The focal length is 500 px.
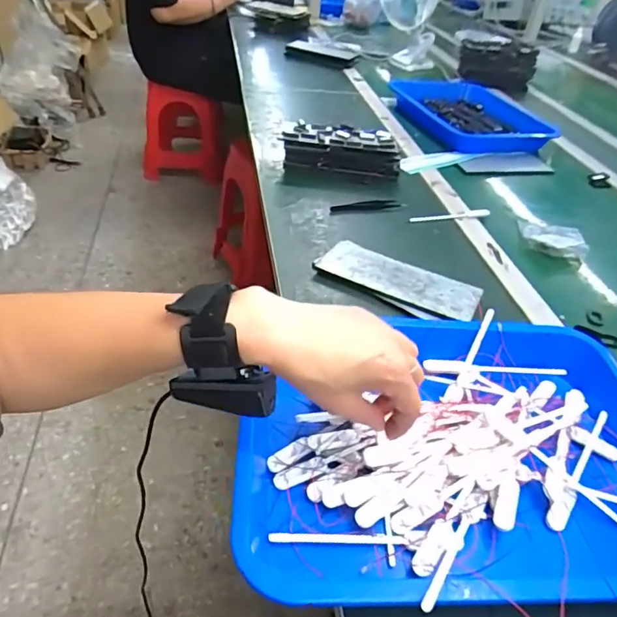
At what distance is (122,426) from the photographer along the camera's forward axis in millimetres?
1273

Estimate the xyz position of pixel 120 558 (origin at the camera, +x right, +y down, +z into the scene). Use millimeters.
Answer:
(-383, 510, 1022)

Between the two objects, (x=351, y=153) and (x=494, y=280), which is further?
(x=351, y=153)

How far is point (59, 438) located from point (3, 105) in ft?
4.99

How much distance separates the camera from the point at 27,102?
2153 millimetres

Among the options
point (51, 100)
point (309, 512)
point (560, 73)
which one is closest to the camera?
point (309, 512)

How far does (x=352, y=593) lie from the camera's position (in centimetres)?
31.1

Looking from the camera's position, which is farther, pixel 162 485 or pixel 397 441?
pixel 162 485

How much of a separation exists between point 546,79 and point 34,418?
196.6cm

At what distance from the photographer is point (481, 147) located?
3.341 ft

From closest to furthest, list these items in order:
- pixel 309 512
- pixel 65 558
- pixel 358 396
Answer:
pixel 358 396 → pixel 309 512 → pixel 65 558

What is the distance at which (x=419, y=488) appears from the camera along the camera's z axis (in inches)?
15.49

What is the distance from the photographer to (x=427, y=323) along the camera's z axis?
1.692 feet

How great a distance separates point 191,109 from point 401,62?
1.02 m

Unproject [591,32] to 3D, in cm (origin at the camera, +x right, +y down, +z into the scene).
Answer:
(113.6, -110.7, 200.9)

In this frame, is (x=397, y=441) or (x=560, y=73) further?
(x=560, y=73)

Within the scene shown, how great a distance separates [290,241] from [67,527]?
82.6 cm

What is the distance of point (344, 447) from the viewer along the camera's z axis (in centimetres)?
41.8

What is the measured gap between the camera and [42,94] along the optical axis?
221.0cm

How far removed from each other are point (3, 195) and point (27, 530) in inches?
46.96

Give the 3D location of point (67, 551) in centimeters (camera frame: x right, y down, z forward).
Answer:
(-49.4, 49.8, 102.7)

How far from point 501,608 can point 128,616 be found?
84.7 centimetres

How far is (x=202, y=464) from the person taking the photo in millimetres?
1208
